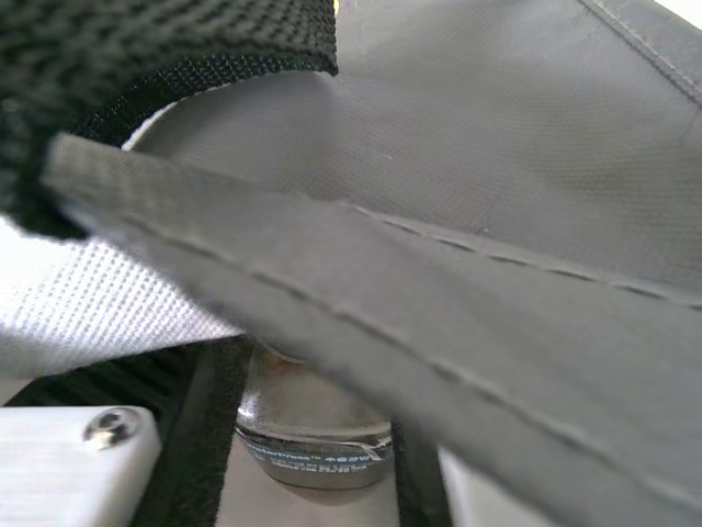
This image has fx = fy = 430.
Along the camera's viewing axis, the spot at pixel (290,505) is 221 mm out.
